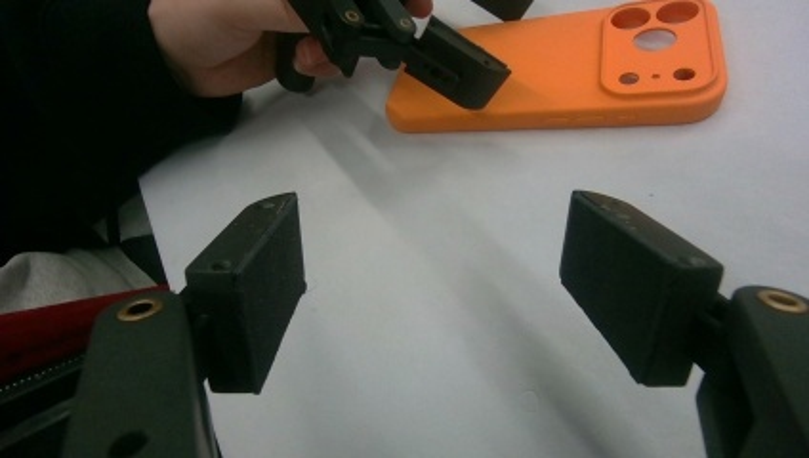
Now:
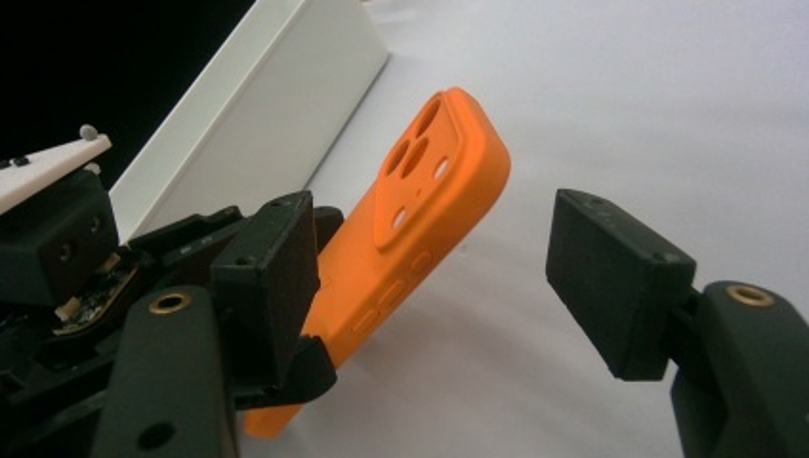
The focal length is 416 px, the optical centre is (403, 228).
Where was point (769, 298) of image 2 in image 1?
on the gripper
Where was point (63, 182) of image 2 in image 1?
out of view
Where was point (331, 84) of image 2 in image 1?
out of view
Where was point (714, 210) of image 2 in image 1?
[786, 21]
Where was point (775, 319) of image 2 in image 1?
on the gripper
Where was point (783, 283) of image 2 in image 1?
out of view
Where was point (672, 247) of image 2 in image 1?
on the gripper
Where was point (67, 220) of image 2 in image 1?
out of view
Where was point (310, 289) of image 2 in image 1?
on the gripper
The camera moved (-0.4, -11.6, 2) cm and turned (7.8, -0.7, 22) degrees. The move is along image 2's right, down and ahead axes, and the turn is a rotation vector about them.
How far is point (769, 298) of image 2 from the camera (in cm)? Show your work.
In image 1: it moves with the camera, so can't triangulate
Estimated depth ≈ 6.7 cm
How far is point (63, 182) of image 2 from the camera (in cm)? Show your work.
In image 1: out of view, so can't triangulate
Estimated depth ≈ 16.1 cm
